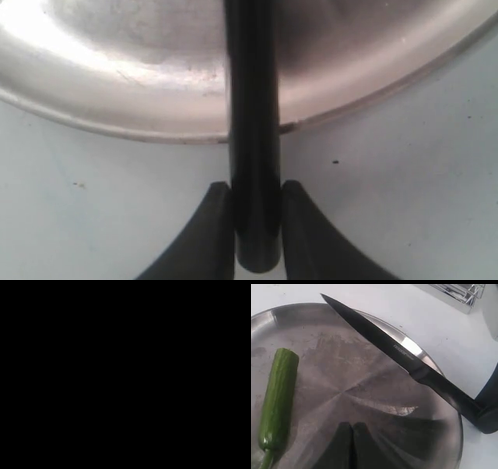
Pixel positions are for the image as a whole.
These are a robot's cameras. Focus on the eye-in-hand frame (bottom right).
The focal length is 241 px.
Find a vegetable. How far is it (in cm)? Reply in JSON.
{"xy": [278, 398], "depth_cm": 20.9}
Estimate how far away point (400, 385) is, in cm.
28.2
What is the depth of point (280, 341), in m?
0.272
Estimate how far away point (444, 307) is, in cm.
44.2
